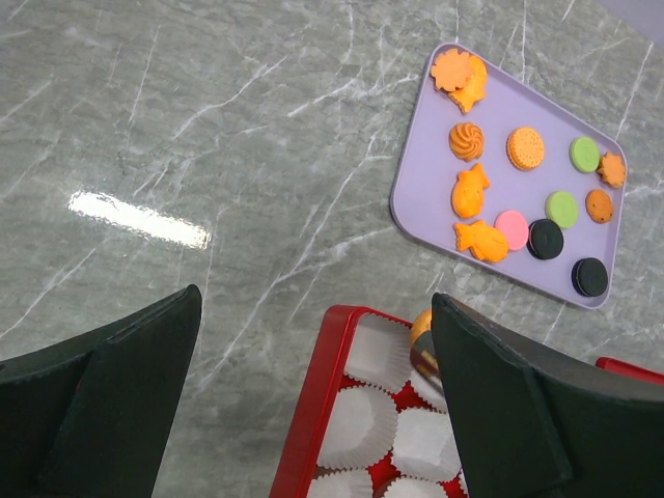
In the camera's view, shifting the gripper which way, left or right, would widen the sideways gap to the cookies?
left
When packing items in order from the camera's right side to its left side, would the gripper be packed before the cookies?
no
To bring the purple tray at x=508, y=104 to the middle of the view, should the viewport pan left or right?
right
